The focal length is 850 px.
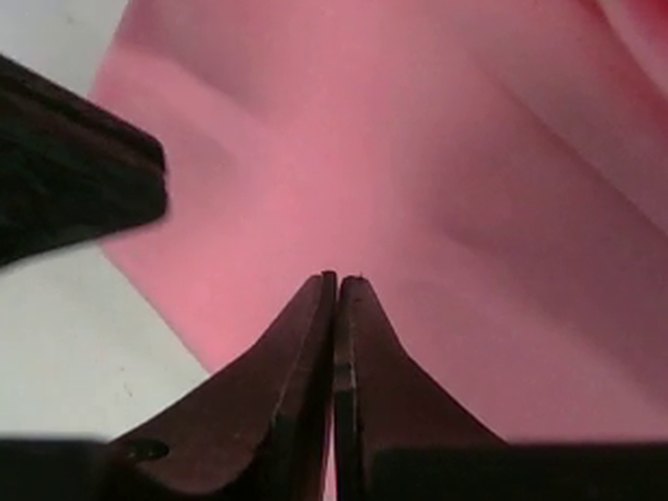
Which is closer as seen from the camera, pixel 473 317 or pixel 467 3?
pixel 467 3

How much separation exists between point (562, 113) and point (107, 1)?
0.146 meters

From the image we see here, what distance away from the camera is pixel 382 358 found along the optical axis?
0.106 m

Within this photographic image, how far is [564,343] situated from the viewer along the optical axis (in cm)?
17.0

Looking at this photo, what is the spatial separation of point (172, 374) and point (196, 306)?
0.050 meters

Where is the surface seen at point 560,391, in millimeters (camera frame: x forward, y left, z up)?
(175, -47, -29)

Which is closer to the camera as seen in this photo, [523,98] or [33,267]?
[523,98]

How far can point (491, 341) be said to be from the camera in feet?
0.595

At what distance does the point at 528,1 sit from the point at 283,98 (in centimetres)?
7.1

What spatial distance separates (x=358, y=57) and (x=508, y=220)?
0.156ft

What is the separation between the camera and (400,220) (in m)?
0.186

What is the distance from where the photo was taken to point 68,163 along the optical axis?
152 millimetres

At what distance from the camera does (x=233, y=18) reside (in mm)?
201

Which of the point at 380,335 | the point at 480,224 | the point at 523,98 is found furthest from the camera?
the point at 480,224

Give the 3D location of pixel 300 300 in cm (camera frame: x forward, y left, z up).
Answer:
(13.3, 0.5, -0.8)

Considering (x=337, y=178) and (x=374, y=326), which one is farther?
(x=337, y=178)

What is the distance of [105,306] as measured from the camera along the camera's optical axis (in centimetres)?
28.4

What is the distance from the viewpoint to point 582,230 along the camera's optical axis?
160 millimetres

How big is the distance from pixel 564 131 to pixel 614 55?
0.058ft

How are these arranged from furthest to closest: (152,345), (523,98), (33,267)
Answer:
(33,267), (152,345), (523,98)

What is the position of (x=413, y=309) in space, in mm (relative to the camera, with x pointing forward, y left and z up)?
(191, -18, -13)

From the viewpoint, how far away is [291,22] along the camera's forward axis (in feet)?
0.624

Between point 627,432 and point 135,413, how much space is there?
0.586ft
